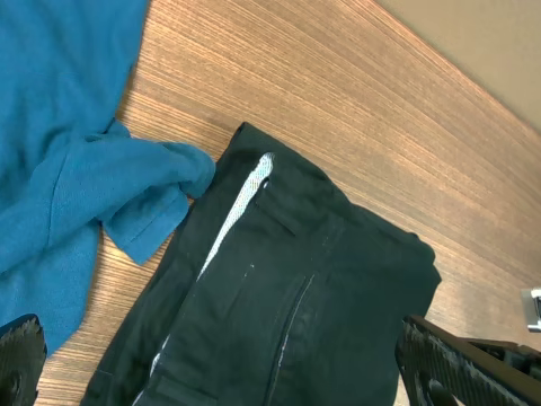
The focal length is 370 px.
Q1. distance camera the fabric seen at 276,328
Use a full sentence.
A1. In camera coordinates, the fabric seen at 276,328 has a depth of 0.333m.

Q2. I'm aiming for the fabric seen at 276,328: left or right from here? Use a full sentence.
A2. From the hand's current position, the fabric seen at 276,328 is to the right.

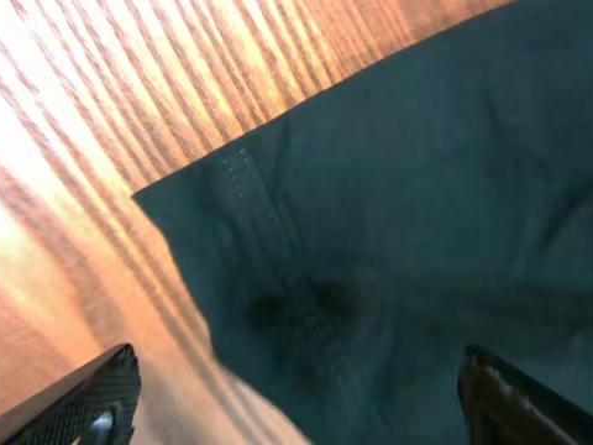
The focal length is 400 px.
Q3. distance camera the dark fabric seen at 454,209
Use a full sentence.
A3. In camera coordinates, the dark fabric seen at 454,209 has a depth of 0.171m.

Q4. I'm aiming for the dark fabric seen at 454,209: left or right from here? Use a full sentence.
A4. From the hand's current position, the dark fabric seen at 454,209 is to the right.

